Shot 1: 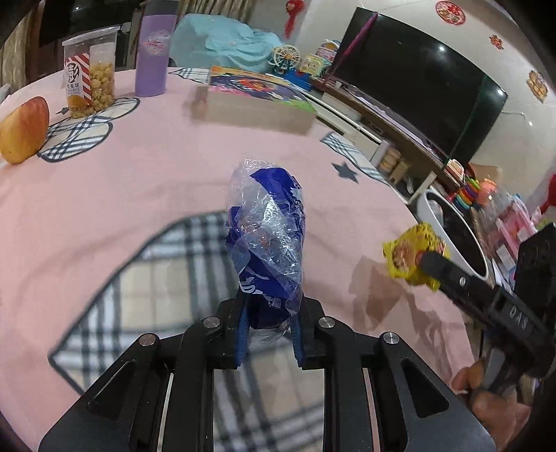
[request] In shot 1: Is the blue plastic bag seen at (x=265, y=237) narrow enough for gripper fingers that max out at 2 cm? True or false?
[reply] False
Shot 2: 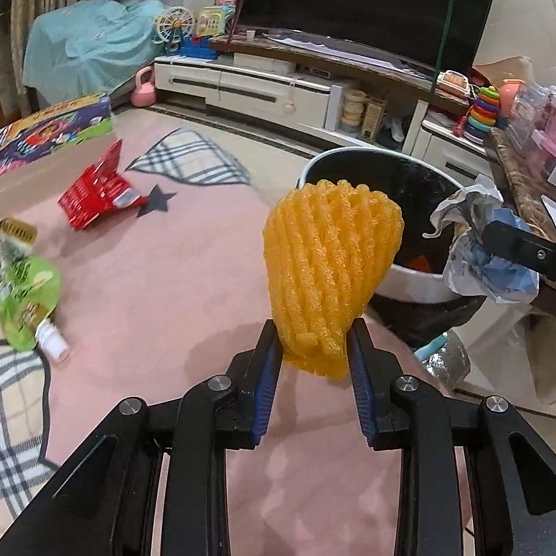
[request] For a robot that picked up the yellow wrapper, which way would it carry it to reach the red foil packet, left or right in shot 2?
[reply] Left
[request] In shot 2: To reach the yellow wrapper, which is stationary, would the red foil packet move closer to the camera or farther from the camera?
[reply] Closer
